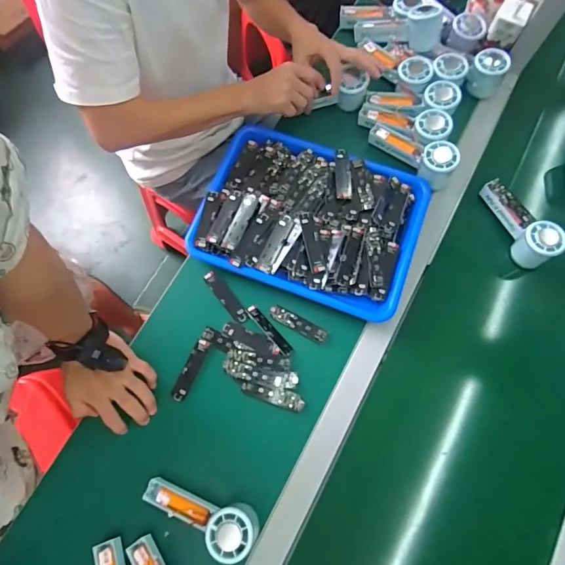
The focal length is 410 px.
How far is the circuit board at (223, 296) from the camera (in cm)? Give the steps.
Edges: (207, 272), (245, 322)
True span ≈ 9.6 cm
Span in pixels = √((245 - 207)² + (322 - 272)²) = 63 px
Distance from the camera = focal length · true span / span in pixels = 410 · 9.6 / 63 = 62.5 cm
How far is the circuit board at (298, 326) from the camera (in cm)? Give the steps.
Edges: (269, 309), (326, 339)
True span ≈ 9.6 cm
Span in pixels = √((326 - 269)² + (339 - 309)²) = 64 px
Distance from the camera = focal length · true span / span in pixels = 410 · 9.6 / 64 = 61.5 cm
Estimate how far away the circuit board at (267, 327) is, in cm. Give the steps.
Edges: (248, 307), (290, 354)
True span ≈ 9.4 cm
Span in pixels = √((290 - 248)² + (354 - 307)²) = 63 px
Distance from the camera = focal length · true span / span in pixels = 410 · 9.4 / 63 = 61.2 cm
